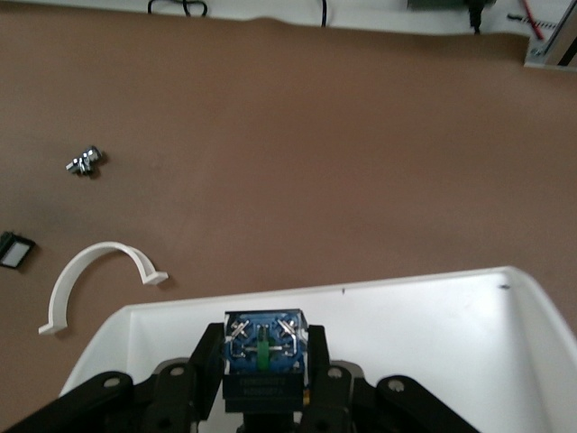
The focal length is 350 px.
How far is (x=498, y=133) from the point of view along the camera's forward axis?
438 mm

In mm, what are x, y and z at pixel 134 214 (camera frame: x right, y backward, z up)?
(-240, -534, 6)

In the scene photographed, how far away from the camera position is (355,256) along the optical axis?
0.435 metres

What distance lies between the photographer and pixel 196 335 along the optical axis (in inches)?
9.59

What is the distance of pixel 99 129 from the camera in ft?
1.990

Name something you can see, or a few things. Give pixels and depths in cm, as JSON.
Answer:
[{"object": "button", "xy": [263, 347], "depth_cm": 13.9}]

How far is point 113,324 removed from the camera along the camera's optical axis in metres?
0.250

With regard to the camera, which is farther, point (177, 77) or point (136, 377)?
point (177, 77)

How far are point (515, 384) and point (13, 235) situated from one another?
65.9 cm

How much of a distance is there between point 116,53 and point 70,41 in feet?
0.432

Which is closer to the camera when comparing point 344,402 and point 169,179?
point 344,402

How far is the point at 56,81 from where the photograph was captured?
0.674 m

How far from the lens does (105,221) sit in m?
0.544

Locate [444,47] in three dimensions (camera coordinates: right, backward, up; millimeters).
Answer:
(219, -494, 243)

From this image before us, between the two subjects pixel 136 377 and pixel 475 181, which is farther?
pixel 475 181

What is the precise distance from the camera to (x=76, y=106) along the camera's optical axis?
25.14 inches

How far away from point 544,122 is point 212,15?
55.6 cm

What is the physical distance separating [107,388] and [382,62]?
52.8 centimetres
